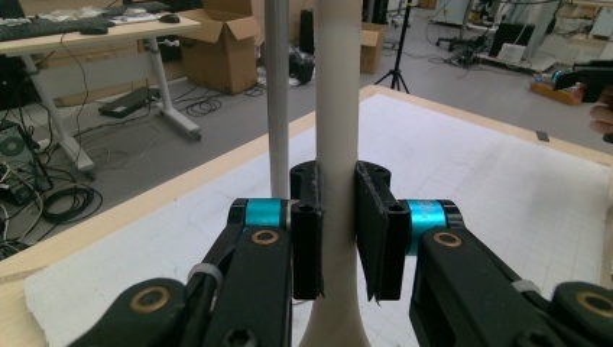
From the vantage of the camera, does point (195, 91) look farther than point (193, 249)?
Yes

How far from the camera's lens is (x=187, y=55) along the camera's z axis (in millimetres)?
2414

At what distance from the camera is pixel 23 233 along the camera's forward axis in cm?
122.0

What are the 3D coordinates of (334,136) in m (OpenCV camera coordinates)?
(0.008, -0.010, 0.087)

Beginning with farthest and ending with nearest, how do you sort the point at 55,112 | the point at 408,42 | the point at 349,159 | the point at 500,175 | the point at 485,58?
the point at 408,42
the point at 485,58
the point at 55,112
the point at 500,175
the point at 349,159

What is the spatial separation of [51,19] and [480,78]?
3122 millimetres

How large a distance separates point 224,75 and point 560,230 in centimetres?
225.2

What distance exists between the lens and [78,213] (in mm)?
1328

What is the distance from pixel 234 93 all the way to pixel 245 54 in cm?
29.4

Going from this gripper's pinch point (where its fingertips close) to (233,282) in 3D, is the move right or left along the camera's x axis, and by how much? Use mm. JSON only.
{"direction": "left", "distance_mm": 23}

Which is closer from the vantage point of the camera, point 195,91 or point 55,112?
point 55,112

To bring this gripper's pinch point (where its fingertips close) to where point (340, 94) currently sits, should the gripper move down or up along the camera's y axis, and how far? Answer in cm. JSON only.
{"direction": "up", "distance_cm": 3.0}

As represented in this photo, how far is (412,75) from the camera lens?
9.505ft

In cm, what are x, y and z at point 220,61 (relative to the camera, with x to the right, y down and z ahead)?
(-62.0, -80.6, 225.1)

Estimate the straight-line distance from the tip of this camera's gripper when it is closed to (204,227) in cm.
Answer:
35.3

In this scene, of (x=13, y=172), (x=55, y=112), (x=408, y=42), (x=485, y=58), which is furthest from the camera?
(x=408, y=42)

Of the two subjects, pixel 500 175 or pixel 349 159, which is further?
pixel 500 175

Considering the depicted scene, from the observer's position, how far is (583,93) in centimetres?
44.1

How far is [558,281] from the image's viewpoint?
0.38 metres

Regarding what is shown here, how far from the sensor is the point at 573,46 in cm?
337.1

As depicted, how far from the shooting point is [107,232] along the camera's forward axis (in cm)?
42.4

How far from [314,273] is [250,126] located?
1.98m

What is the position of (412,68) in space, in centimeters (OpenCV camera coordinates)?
(103.3, -102.3, 305.3)

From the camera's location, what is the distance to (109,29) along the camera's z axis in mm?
1320

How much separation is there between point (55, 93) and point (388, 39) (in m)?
3.35

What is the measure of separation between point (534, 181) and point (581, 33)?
13.672 feet

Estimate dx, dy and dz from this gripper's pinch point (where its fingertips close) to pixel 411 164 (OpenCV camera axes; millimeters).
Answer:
(180, -25, 456)
